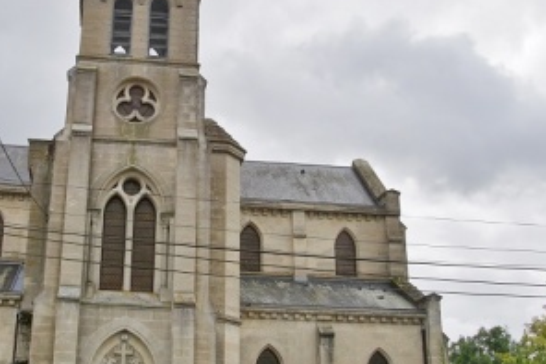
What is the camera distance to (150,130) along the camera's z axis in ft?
84.4

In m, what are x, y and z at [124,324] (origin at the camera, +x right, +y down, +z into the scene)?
(-4.52, 4.31, 23.59)

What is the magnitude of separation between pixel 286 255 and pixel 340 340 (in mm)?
4808

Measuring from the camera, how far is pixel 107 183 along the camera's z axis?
81.7 ft

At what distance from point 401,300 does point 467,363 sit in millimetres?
46947

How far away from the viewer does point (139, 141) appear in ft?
83.5

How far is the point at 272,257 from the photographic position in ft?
112

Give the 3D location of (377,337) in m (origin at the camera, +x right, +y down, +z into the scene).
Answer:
(3.92, 5.92, 31.03)

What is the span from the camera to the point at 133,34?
27.0 m

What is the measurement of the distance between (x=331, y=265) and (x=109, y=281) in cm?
1287

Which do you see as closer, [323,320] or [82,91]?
[82,91]

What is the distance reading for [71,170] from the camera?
79.6 feet

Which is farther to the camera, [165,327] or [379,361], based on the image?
[379,361]

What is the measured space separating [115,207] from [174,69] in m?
5.25

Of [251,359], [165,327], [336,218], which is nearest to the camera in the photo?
[165,327]

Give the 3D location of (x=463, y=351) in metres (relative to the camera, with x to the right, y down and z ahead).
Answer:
(17.83, 16.02, 77.73)

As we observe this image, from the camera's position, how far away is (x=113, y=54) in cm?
2661

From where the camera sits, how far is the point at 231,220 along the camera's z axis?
2656 centimetres

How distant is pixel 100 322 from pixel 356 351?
1120 centimetres

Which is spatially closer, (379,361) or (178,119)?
(178,119)

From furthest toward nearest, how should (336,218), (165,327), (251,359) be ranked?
1. (336,218)
2. (251,359)
3. (165,327)

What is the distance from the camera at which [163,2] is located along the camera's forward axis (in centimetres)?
2768

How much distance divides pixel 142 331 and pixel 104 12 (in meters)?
11.2
